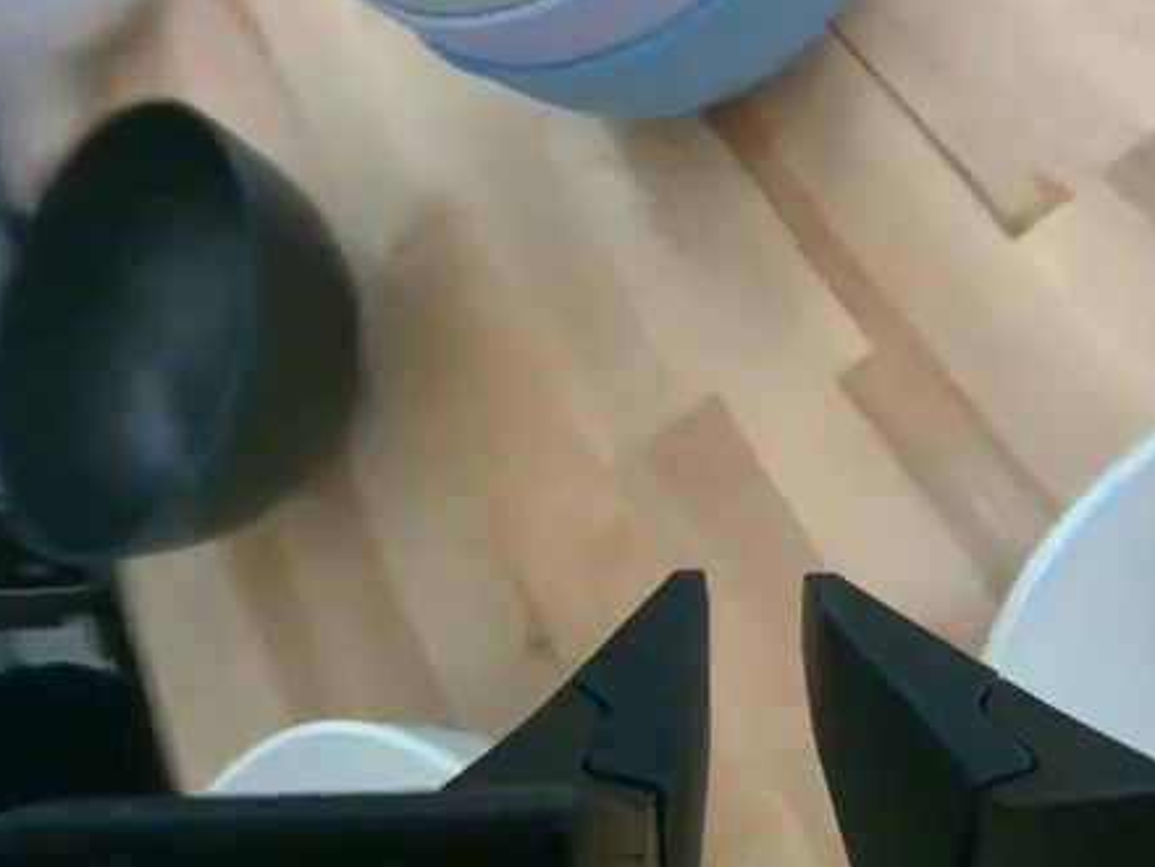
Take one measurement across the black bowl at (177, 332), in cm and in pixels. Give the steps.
Physical span ≈ 13.9 cm
Edges: (171, 103), (171, 545)
Span in the image = 545 - 103 = 442 px
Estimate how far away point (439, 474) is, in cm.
29.2
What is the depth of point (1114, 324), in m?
0.202
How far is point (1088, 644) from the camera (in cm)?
15.3
